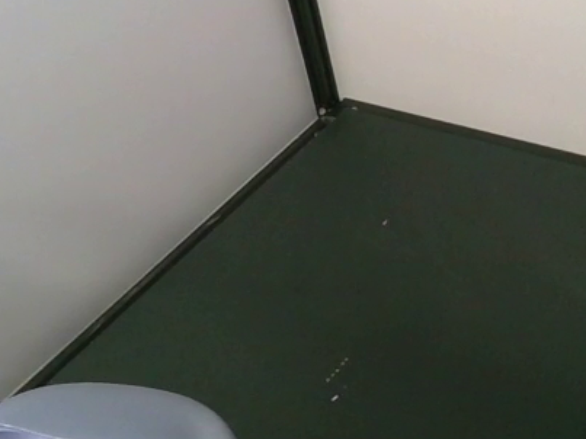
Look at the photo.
1. Determine whether the surface at [480, 130] is located at a distance greater than 0.33 m from the camera.
yep
2. hey which is further back, the surface at [329, 47] or the surface at [522, 138]
the surface at [329, 47]
3. What's the camera depth reading for the surface at [144, 266]? Use m. No need to be exact.
~0.81 m
4. Is the distance from the camera to the surface at [220, 98] smaller than the distance from the camera to the surface at [374, 419]?
nope
5. Estimate the distance from the camera to the surface at [468, 422]. Use m. No need to be exact.
~0.53 m
6. Measure the straight-line distance from the surface at [480, 130] to the surface at [144, 266]. Use m. No need to be exact.
~0.47 m
